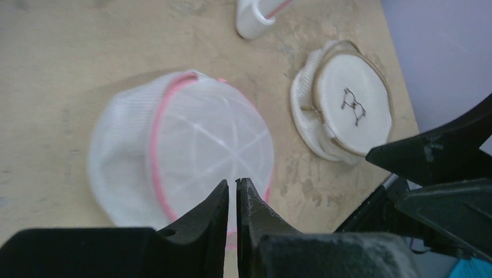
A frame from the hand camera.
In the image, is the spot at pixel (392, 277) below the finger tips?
yes

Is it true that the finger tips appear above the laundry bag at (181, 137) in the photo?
no

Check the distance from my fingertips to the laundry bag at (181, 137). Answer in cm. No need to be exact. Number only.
8

